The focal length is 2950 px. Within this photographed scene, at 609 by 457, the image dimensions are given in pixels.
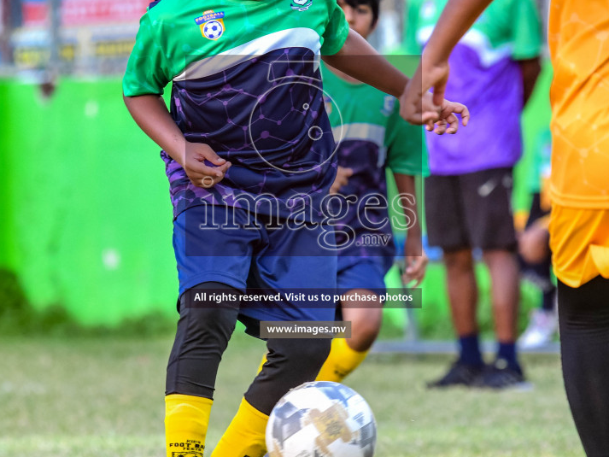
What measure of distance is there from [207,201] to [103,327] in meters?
12.8

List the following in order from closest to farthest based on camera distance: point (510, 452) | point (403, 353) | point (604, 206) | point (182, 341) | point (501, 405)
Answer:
1. point (604, 206)
2. point (182, 341)
3. point (510, 452)
4. point (501, 405)
5. point (403, 353)

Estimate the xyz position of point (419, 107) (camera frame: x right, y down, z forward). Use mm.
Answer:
(241, -254, 6170)

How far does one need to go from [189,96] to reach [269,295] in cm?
51

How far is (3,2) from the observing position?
2332 centimetres

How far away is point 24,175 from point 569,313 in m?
14.3

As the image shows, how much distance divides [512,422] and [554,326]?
611cm

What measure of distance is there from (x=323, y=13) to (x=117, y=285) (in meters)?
12.7

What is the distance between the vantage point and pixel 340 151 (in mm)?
10271

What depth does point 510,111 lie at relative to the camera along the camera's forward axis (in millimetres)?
13941

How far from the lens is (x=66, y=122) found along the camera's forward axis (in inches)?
785

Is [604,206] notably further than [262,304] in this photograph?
No

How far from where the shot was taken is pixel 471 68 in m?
14.0

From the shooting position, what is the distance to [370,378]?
14.6 m

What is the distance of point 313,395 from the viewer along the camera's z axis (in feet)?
22.6

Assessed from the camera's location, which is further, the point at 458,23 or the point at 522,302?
the point at 522,302

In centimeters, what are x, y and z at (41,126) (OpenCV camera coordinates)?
(-179, -69, 2001)

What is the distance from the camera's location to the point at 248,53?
6894 millimetres

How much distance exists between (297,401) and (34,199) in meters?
13.3

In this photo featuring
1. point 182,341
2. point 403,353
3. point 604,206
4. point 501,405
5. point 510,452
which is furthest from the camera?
point 403,353

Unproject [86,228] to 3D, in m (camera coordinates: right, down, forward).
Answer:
(-1.46, 0.00, 19.83)

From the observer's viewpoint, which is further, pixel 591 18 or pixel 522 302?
pixel 522 302

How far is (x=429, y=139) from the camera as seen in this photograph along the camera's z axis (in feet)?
46.3
